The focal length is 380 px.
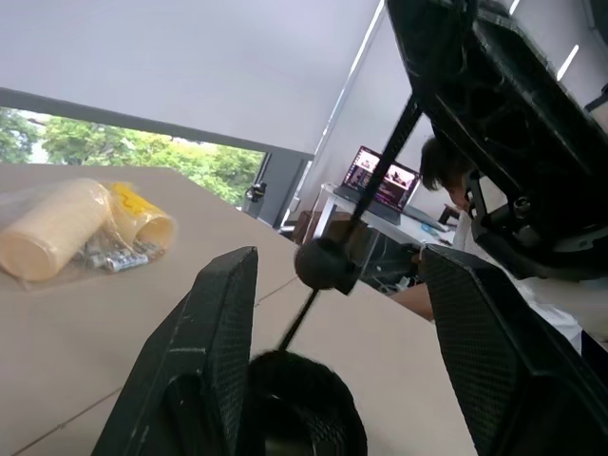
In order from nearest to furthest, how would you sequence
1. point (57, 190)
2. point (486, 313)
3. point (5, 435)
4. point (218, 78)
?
point (486, 313) < point (5, 435) < point (57, 190) < point (218, 78)

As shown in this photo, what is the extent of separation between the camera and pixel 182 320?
0.220 feet

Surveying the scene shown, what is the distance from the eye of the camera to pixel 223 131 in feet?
2.995

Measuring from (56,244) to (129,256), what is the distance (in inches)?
3.22

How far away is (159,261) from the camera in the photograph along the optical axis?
0.415 m

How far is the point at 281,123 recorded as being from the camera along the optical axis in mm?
1123

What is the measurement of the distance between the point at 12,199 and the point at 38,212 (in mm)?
95

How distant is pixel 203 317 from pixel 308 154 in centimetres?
138.4

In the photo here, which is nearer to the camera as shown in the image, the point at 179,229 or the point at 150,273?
the point at 150,273

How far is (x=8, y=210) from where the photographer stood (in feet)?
1.120

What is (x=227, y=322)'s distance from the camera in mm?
71

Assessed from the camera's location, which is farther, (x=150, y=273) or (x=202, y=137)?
(x=202, y=137)

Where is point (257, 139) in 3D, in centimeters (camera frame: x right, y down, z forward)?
(-13.0, -25.4, 105.0)

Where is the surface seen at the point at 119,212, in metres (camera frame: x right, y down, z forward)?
(-0.185, -0.017, 0.372)

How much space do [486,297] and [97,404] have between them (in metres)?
0.257

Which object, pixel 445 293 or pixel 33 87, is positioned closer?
pixel 445 293

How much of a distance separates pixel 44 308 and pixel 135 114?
49.2cm

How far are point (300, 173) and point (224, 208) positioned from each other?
85.3 cm

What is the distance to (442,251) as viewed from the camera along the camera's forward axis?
93 millimetres

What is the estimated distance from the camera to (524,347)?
6.1 cm

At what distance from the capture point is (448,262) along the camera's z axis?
8.7 cm

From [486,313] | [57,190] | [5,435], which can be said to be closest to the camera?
[486,313]

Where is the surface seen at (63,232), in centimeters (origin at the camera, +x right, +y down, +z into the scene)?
(-20.3, 0.2, 31.2)
